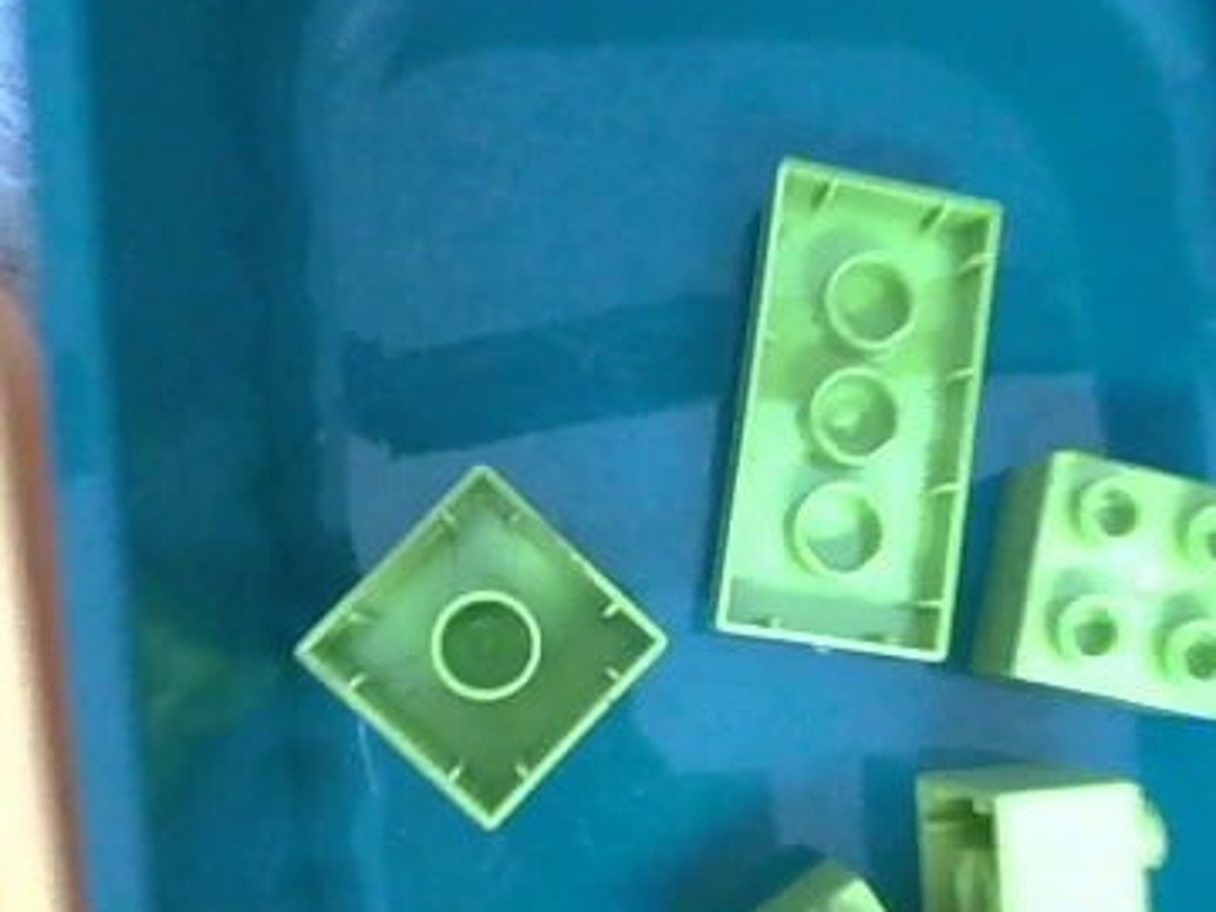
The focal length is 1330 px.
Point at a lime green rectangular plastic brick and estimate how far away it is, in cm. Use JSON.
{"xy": [879, 271], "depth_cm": 18.0}
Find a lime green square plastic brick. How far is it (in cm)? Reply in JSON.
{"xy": [481, 646], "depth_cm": 16.9}
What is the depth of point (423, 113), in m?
0.18
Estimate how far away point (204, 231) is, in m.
0.15
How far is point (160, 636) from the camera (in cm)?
12.4
